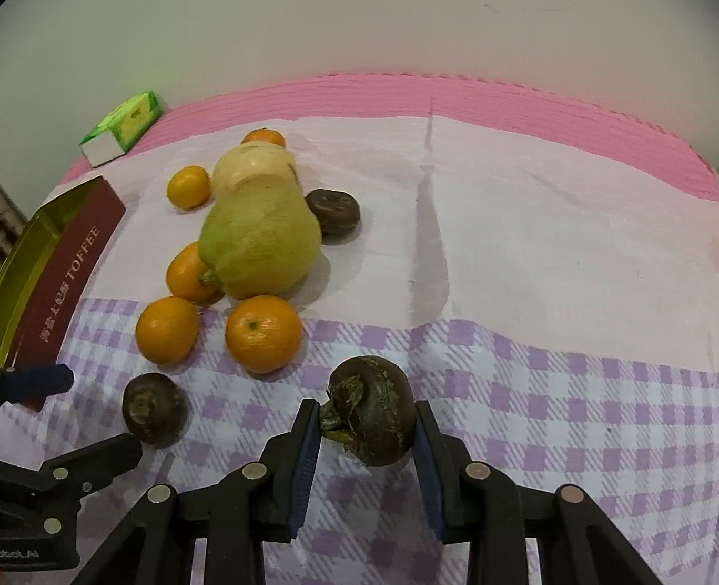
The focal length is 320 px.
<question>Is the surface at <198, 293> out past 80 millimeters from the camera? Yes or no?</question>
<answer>yes</answer>
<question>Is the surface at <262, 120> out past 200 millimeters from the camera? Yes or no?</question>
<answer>yes</answer>
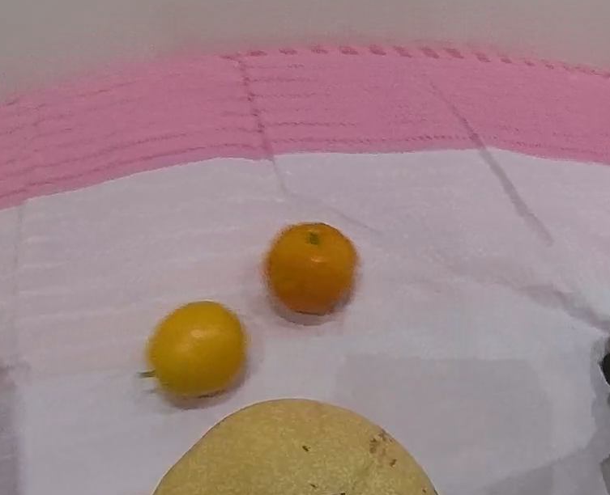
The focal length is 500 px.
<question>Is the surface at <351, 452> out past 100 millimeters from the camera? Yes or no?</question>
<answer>no</answer>
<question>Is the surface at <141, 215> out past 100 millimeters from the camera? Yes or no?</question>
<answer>yes</answer>
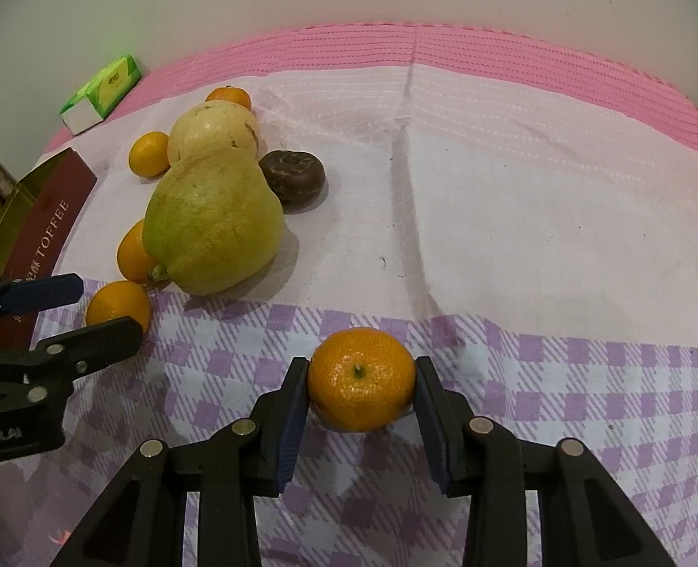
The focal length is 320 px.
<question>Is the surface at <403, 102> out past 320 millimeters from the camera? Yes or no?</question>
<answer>no</answer>
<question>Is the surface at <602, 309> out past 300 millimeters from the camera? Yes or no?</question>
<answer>no</answer>
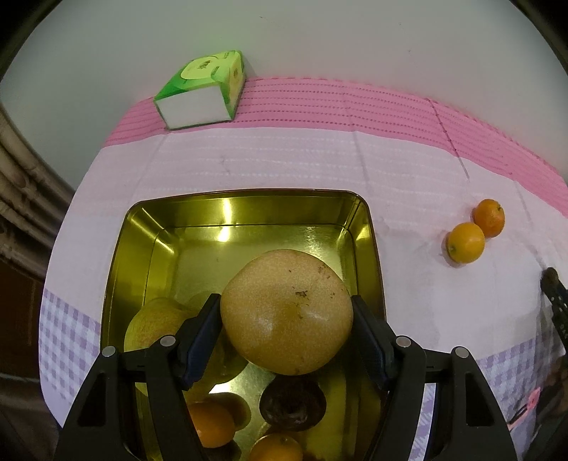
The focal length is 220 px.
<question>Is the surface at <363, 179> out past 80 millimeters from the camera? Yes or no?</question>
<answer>yes</answer>
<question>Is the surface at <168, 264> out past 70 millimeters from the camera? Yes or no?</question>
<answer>yes</answer>
